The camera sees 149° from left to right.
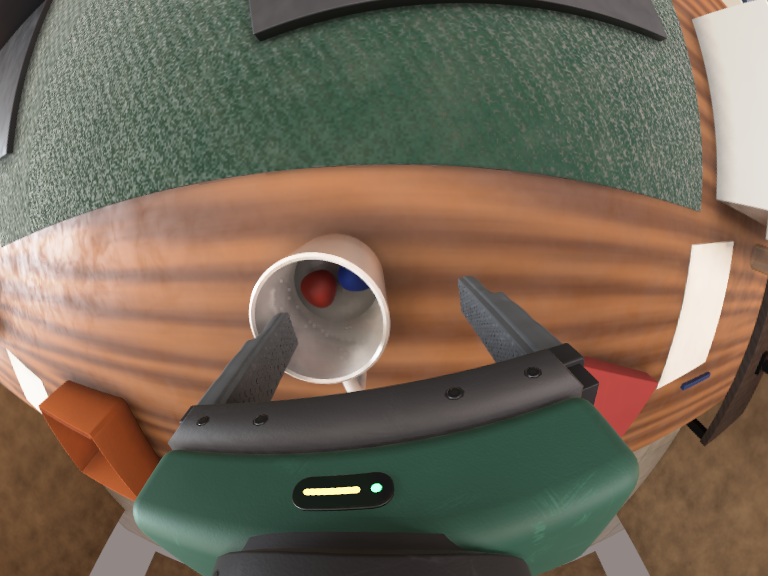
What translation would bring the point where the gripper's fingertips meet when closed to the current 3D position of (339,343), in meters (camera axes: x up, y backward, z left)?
(-0.029, -0.047, 0.030)

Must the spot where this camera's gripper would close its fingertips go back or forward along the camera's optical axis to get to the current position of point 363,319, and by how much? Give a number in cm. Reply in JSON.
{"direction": "forward", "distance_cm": 7.1}

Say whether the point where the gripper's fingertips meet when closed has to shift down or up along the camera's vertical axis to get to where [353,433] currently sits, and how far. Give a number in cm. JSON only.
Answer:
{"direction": "down", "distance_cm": 1.6}

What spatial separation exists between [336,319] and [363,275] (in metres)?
0.12

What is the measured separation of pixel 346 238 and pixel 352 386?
0.376ft

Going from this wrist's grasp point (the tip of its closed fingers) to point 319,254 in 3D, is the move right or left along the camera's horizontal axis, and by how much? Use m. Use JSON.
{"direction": "left", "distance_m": 0.030}

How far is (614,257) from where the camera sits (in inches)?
10.31

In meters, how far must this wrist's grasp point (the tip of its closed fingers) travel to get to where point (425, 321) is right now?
0.11

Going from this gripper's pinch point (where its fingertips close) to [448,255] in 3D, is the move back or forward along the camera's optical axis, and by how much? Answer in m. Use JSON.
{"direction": "forward", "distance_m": 0.075}

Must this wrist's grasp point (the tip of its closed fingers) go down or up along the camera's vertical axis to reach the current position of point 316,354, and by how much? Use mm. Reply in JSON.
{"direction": "down", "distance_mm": 35}

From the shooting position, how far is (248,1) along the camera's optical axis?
165 millimetres

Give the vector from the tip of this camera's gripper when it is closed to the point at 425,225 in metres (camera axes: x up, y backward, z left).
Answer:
(0.071, -0.066, -0.042)

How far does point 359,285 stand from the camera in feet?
0.76

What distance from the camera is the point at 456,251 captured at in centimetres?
25.8

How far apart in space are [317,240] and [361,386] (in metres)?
0.12

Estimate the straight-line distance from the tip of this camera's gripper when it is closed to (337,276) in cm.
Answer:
8.5

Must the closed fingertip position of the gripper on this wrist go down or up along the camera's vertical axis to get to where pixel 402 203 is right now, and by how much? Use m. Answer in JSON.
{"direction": "up", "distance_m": 0.088}

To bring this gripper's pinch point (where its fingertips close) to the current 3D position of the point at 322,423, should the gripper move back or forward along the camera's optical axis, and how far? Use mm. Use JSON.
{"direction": "back", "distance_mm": 121}

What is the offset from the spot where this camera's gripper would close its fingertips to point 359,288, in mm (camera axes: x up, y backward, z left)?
(15, -49, 14)

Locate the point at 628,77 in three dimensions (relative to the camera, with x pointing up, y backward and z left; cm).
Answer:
(24.2, -18.7, -28.1)
